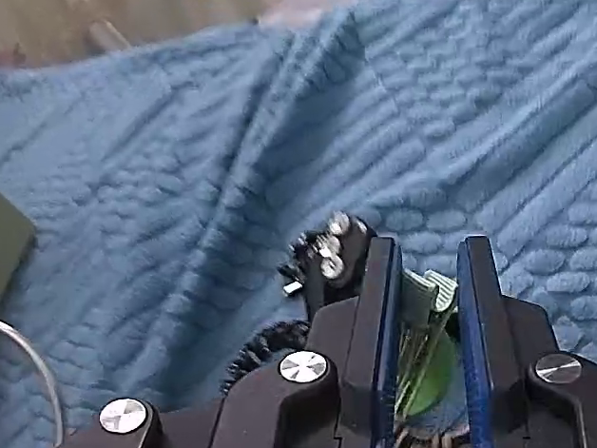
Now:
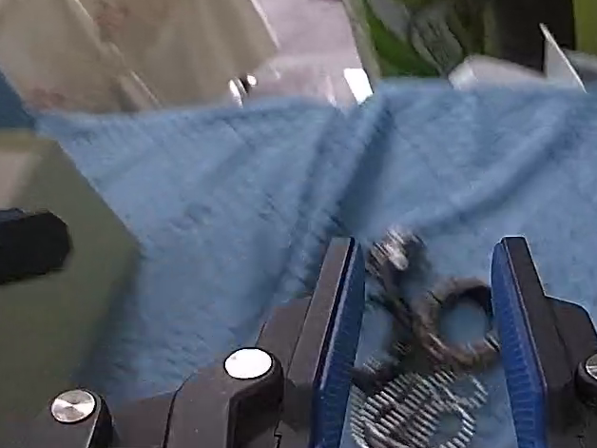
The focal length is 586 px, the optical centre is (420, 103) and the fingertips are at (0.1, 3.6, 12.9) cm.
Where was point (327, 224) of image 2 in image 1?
[243, 199]
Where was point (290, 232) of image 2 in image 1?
[193, 211]
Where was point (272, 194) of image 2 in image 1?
[184, 160]
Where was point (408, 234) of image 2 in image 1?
[356, 225]
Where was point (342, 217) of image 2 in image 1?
[267, 189]
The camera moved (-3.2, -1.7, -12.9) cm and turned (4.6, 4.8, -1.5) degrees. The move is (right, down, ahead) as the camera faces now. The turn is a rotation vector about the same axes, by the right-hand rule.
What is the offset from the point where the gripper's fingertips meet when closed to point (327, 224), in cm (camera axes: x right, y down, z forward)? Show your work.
Match in image 1: (243, 199)
Lens distortion: small
Without the rotation = (243, 199) rotated by (-4.6, -4.8, 1.5) degrees = (181, 246)
Parallax in x = 181 − 327 = -146 px
Pixels from centre = 181 − 420 = -239 px
Depth = (focal length × move right − pixels from centre × move ahead) / parallax = (586 × (-3.2) − (-239) × (-12.9)) / (-146) = (-1875.2 − 3083.1) / (-146) = -4958.3 / (-146) = 34.0 cm
Right of the camera = (x − centre x) × depth / focal length = (327 − 420) × 34.0 / 586 = -5.4 cm
Down from the camera = (y − centre y) × depth / focal length = (224 − 103) × 34.0 / 586 = 7.0 cm
From the fingertips = (right, down, depth) − fingertips = (-5.4, 7.0, 34.0) − (0.1, 3.6, 12.9) = (-5.5, 3.4, 21.1) cm
Between the fingers? no
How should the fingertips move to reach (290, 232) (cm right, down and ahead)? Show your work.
Match in image 1: (193, 211)
Lens distortion: large, but it mostly cancels out here
Without the rotation = (193, 211) rotated by (-4.6, -4.8, 1.5) degrees = (126, 259)
Parallax in x = 126 − 290 = -164 px
Pixels from centre = 126 − 420 = -294 px
Depth = (focal length × move right − pixels from centre × move ahead) / parallax = (586 × (-3.2) − (-294) × (-12.9)) / (-164) = (-1875.2 − 3792.6) / (-164) = -5667.8 / (-164) = 34.6 cm
Right of the camera ≈ -8.0 cm
Down from the camera ≈ 7.9 cm
From the fingertips = (right, down, depth) − fingertips = (-8.0, 7.9, 34.6) − (0.1, 3.6, 12.9) = (-8.1, 4.3, 21.7) cm
Between the fingers? no
